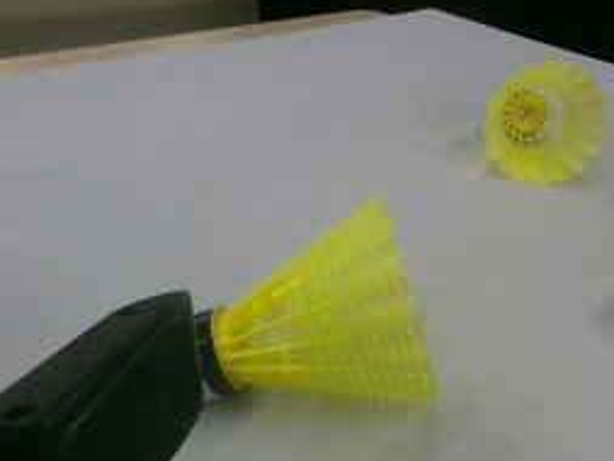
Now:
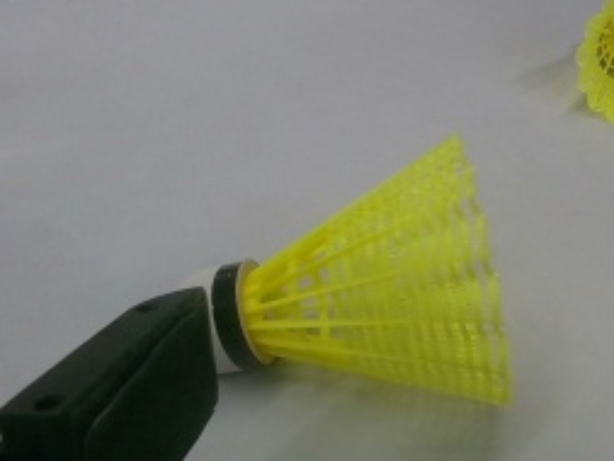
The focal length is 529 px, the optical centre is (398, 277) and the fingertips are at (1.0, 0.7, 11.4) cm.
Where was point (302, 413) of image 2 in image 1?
[270, 431]
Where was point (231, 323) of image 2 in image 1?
[209, 356]
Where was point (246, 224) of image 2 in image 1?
[212, 283]
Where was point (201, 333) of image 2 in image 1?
[184, 339]
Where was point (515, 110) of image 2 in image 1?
[438, 176]
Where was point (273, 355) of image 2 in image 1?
[244, 381]
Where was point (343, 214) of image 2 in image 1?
[295, 261]
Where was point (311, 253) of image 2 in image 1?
[272, 293]
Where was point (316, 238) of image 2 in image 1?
[274, 282]
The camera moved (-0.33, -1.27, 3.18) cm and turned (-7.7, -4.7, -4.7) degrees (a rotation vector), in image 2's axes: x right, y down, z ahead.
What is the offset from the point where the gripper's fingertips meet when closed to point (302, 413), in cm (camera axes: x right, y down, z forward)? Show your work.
Same point in image 1: (270, 431)
Lens distortion: small
Without the rotation = (270, 431) rotated by (7.7, 4.7, 4.7) degrees = (309, 346)
Parallax in y = 346 - 413 = -67 px
Pixels from centre = 346 - 277 = 69 px
Depth = (focal length × move down - pixels from centre × move ahead) / parallax = (529 × (-1.27) - 69 × 3.18) / (-67) = (-671.83 - 219.42) / (-67) = -891.25 / (-67) = 13.3 cm
Right of the camera = (x - centre x) × depth / focal length = (302 - 398) × 13.3 / 529 = -2.4 cm
Down from the camera = (y - centre y) × depth / focal length = (413 - 277) × 13.3 / 529 = 3.4 cm
Offset = (right, down, depth) - fingertips = (-2.4, 3.4, 13.3) - (1.0, 0.7, 11.4) = (-3.4, 2.7, 1.9) cm
Would the fingertips close on that exact spot? no
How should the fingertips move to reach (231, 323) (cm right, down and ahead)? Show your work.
Same point in image 1: (209, 356)
Lens distortion: small
Without the rotation = (209, 356) rotated by (7.7, 4.7, 4.7) degrees = (255, 270)
Parallax in y = 270 - 323 = -53 px
Pixels from centre = 270 - 277 = -7 px
Depth = (focal length × move down - pixels from centre × move ahead) / parallax = (529 × (-1.27) - (-7) × 3.18) / (-53) = (-671.83 - (-22.26)) / (-53) = -649.57 / (-53) = 12.3 cm
Right of the camera = (x - centre x) × depth / focal length = (231 - 398) × 12.3 / 529 = -3.9 cm
Down from the camera = (y - centre y) × depth / focal length = (323 - 277) × 12.3 / 529 = 1.1 cm
Offset = (right, down, depth) - fingertips = (-3.9, 1.1, 12.3) - (1.0, 0.7, 11.4) = (-4.9, 0.4, 0.9) cm
Would the fingertips close on that exact spot? maybe
